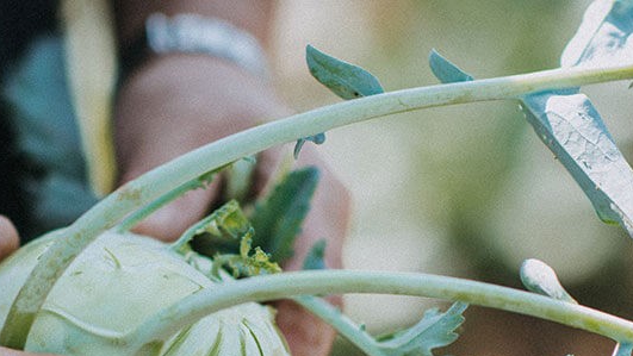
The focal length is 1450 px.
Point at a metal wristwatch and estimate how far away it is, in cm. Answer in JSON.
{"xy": [193, 43], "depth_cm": 51.1}
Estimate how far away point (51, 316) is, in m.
0.319
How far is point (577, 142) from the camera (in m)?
0.292
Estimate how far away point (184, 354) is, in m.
0.320
